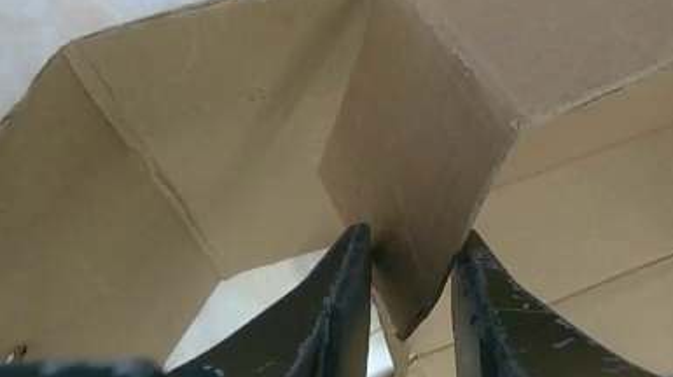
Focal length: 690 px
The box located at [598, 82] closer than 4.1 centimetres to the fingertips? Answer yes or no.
no

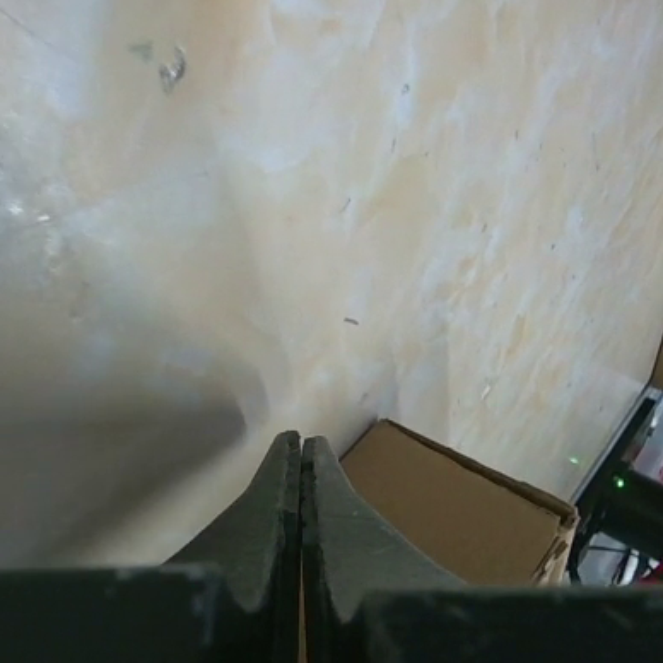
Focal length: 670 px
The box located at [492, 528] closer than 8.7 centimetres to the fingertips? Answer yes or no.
yes

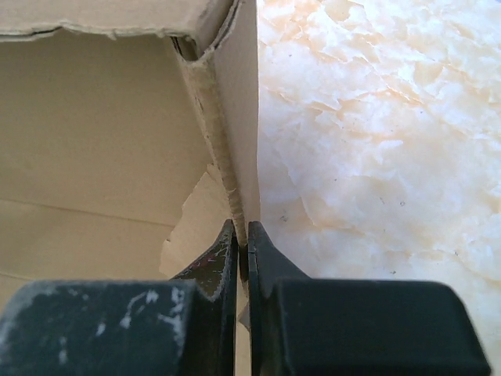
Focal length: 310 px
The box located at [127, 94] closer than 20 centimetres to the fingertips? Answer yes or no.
yes

